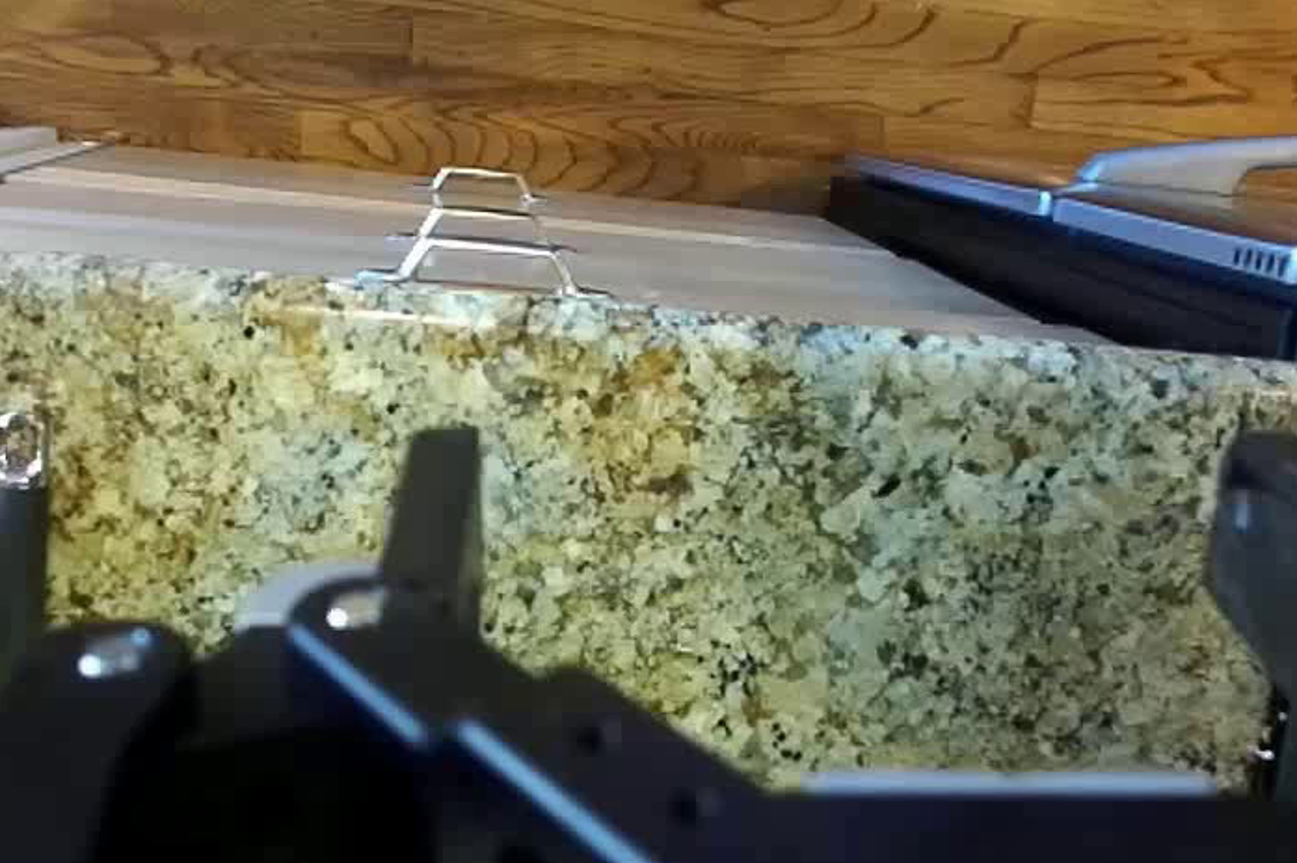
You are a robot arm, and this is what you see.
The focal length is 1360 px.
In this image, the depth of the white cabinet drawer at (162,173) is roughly 117.9 cm.
